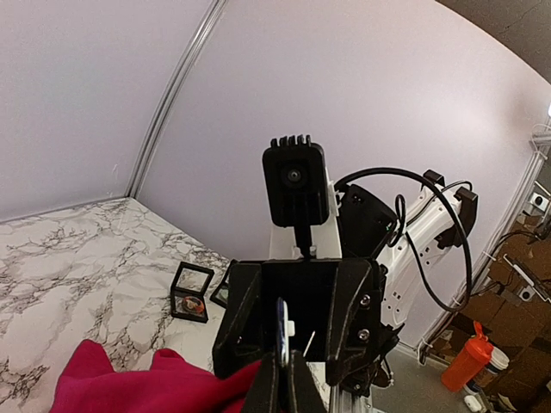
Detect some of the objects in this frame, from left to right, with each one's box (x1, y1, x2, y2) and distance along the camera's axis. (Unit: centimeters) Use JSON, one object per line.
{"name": "cardboard box", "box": [430, 325, 469, 362], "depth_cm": 149.6}
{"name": "orange bottle", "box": [441, 322, 493, 392], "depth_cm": 58.3}
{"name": "cardboard box", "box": [461, 292, 505, 325], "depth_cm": 177.3}
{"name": "cardboard box", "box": [488, 302, 544, 348], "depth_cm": 172.2}
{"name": "cardboard box", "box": [488, 254, 523, 292], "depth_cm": 66.0}

